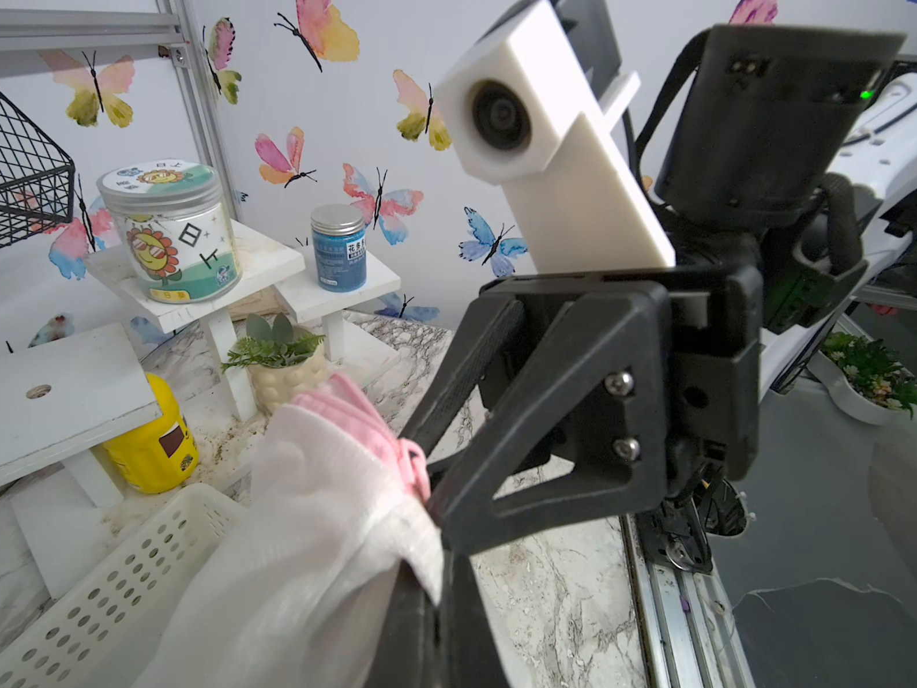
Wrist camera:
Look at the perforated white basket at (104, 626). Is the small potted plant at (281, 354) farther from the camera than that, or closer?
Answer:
farther
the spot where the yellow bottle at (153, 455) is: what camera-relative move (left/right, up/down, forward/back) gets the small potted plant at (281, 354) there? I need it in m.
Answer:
0.101 to the left, then 0.097 down, then 0.081 back
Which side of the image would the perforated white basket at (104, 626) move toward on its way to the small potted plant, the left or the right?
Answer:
right
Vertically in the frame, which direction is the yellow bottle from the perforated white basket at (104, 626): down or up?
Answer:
up
